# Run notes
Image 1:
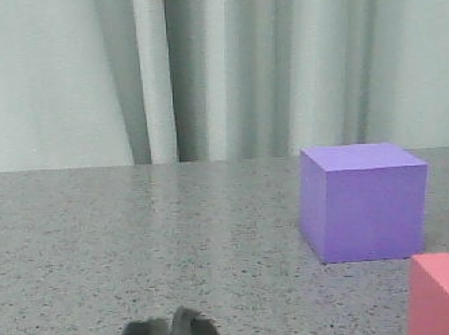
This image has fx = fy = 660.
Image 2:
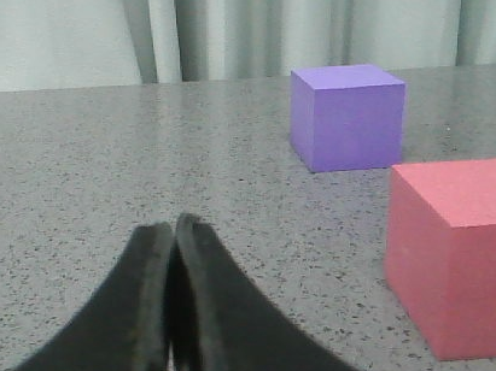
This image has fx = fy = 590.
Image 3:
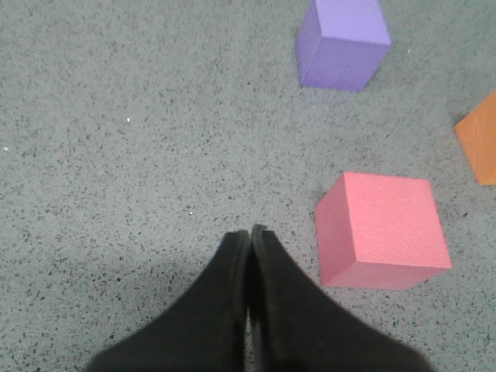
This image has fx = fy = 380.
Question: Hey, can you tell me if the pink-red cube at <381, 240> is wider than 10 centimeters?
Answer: no

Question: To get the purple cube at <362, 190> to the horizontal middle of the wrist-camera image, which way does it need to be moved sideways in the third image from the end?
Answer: left

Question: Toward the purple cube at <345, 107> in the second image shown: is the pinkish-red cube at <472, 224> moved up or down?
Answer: up

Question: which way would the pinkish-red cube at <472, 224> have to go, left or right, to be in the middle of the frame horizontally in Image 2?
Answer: left

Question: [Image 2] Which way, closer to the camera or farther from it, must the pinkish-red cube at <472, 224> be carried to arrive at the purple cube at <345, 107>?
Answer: farther

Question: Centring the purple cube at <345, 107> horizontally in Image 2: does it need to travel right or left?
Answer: left

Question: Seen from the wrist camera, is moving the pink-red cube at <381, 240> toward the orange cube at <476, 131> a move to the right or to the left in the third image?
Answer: right

